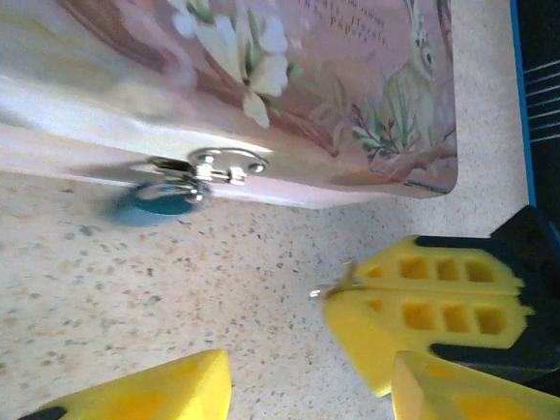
[request] Does the shiny hasp seen at (216, 166) appear on the right-hand side relative to the gripper?
[reply] no
[request] How far should I advance the hand so its fingertips are level with the padlock seen at (162, 199)?
[reply] about 44 millimetres
[request] Whether the padlock seen at (162, 199) is to the gripper's right.
[reply] no
[request] Give the vertical distance between the gripper's pointing direction and the padlock seen at (162, 199) in the hand-mounted camera view.
[reply] 27 millimetres up
[request] whats the distance gripper tips -> the key seen at (331, 288)
[reply] about 42 millimetres
[request] To aim straight at the shiny hasp seen at (216, 166), how far up or down in the end effector's frame should the gripper travel?
[reply] 42 millimetres up
[request] How much further along its pointing direction must the tool tip go to reach the level of the shiny hasp seen at (216, 166)?
[reply] about 30 millimetres
